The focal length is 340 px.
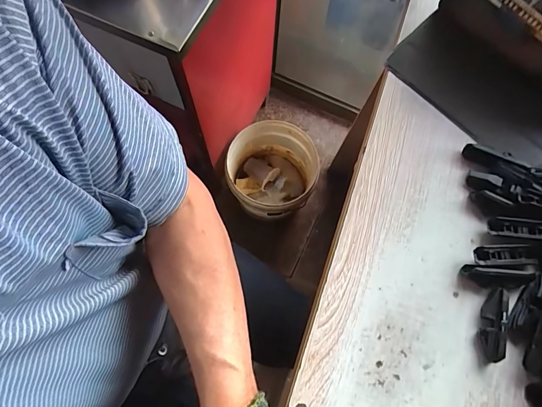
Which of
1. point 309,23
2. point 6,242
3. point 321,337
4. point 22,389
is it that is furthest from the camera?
point 309,23

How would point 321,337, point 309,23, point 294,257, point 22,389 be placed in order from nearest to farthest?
point 22,389
point 321,337
point 294,257
point 309,23

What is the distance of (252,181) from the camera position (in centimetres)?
112.0

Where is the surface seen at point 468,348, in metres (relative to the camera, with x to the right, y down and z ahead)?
(0.206, 0.152, 0.359)

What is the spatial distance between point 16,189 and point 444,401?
40.8 cm

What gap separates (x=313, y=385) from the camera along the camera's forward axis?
341 millimetres

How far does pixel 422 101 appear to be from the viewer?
443 millimetres

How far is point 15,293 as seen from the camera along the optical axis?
0.21 metres

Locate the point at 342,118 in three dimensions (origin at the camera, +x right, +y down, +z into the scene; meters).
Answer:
(0.257, -0.305, 1.233)

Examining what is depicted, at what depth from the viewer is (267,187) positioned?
1.12 m

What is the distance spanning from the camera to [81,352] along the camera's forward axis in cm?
29.8

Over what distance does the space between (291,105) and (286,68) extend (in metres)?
0.25

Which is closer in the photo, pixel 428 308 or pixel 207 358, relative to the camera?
pixel 207 358

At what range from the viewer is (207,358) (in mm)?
293

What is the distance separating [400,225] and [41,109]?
35.4 centimetres

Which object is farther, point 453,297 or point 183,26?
point 183,26

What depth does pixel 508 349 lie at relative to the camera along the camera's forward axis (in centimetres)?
36.0

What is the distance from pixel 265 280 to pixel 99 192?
38.8 cm

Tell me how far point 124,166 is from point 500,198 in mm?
388

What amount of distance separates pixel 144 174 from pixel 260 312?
0.38 metres

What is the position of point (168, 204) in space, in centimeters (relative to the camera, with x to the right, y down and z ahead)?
(-9.5, 0.1, 31.7)

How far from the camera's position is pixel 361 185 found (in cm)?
40.8
